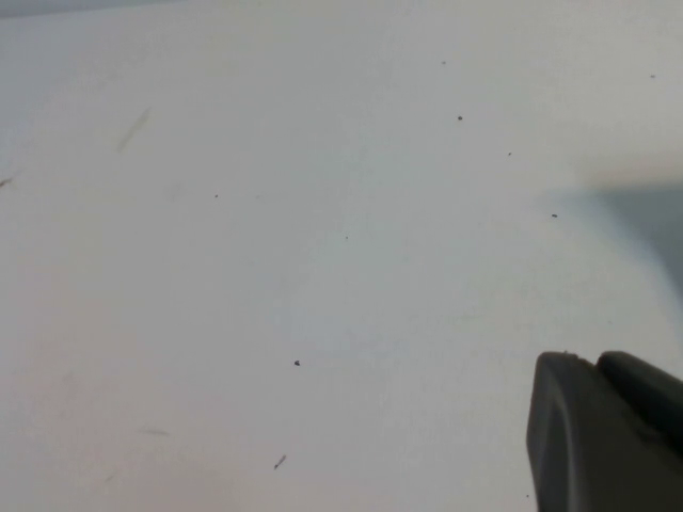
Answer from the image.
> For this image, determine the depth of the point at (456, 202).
36.6 centimeters
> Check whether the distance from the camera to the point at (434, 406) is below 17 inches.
yes
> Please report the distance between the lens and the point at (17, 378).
32.2 centimeters
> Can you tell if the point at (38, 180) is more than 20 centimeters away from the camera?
yes
